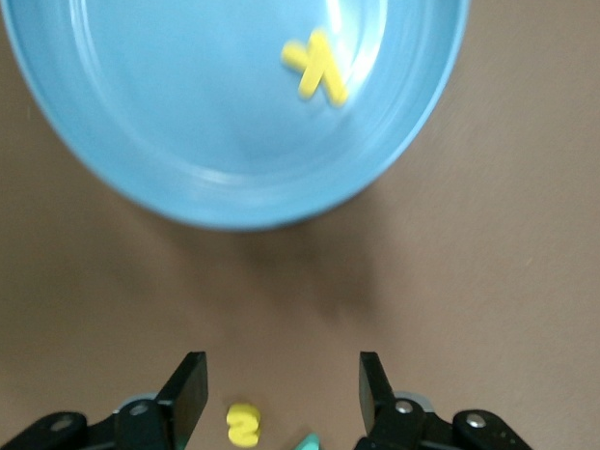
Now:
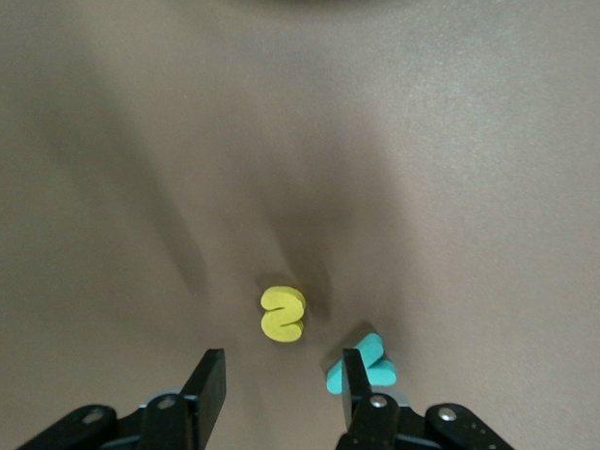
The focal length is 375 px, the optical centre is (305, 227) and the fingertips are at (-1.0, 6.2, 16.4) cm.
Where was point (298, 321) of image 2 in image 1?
[255, 431]
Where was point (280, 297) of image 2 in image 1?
[240, 415]
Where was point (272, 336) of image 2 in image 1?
[237, 442]
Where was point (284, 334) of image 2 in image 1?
[245, 441]
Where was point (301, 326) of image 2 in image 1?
[257, 436]
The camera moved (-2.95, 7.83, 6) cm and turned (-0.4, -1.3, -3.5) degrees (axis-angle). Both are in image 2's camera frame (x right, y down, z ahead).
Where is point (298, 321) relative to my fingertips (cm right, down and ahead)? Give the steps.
In image 1: (255, 431)
Lens distortion: small
Corrected for the turn = (255, 431) rotated by (0.4, 1.3, 3.5) degrees = (252, 424)
Shift in y = 424 - 321 = 103 px
Pixels from centre = 424 - 227 = 197 px
Depth = (focal length · move down - pixels from centre · move ahead) / shift = (375 · 7.83 - 197 · 6) / 103 = (2936.25 - 1182) / 103 = 1754.25 / 103 = 17.0 cm
Right of the camera = (x - centre x) · depth / focal length = (298 - 305) · 17.0 / 375 = -0.3 cm
Down from the camera = (y - centre y) · depth / focal length = (321 - 227) · 17.0 / 375 = 4.3 cm
From the fingertips = (right, down, depth) - fingertips = (-0.3, 4.3, 17.0) - (-1.0, 6.2, 16.4) = (0.7, -1.9, 0.6) cm
Would closing now pinch that exact spot? no
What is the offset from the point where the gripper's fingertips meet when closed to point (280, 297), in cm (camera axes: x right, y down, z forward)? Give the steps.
In image 1: (240, 415)
Lens distortion: small
Corrected for the turn = (240, 415) rotated by (0.4, 1.3, 3.5) degrees = (238, 407)
Shift in y = 407 - 297 = 110 px
Pixels from centre = 407 - 227 = 180 px
Depth = (focal length · move down - pixels from centre · move ahead) / shift = (375 · 7.83 - 180 · 6) / 110 = (2936.25 - 1080) / 110 = 1856.25 / 110 = 16.9 cm
Right of the camera = (x - centre x) · depth / focal length = (280 - 305) · 16.9 / 375 = -1.1 cm
Down from the camera = (y - centre y) · depth / focal length = (297 - 227) · 16.9 / 375 = 3.2 cm
From the fingertips = (right, down, depth) - fingertips = (-1.1, 3.2, 16.9) - (-1.0, 6.2, 16.4) = (-0.1, -3.0, 0.5) cm
Would closing now pinch that exact spot? no
